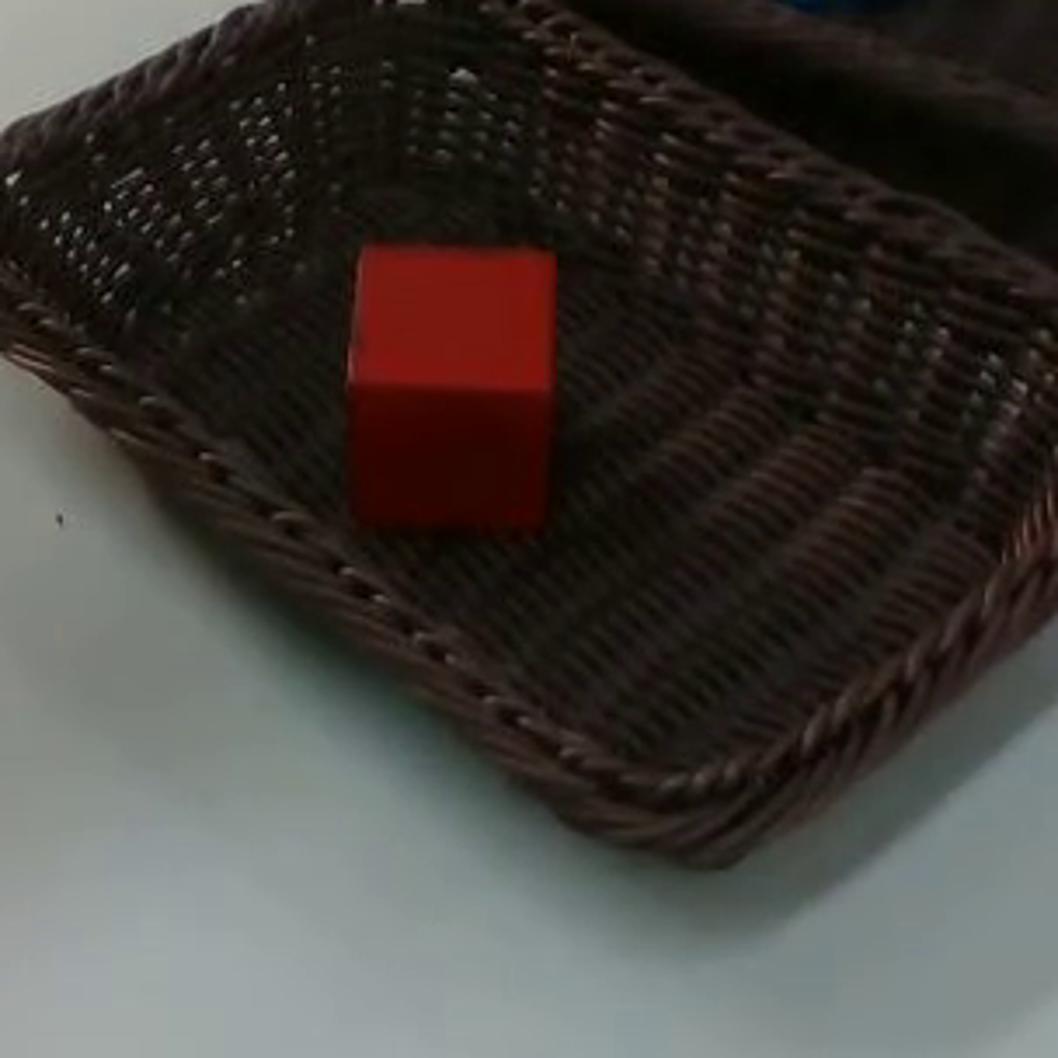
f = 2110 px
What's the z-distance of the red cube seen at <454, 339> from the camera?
approx. 20 in
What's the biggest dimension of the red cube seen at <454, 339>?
approx. 3 in
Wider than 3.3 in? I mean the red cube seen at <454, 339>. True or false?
false
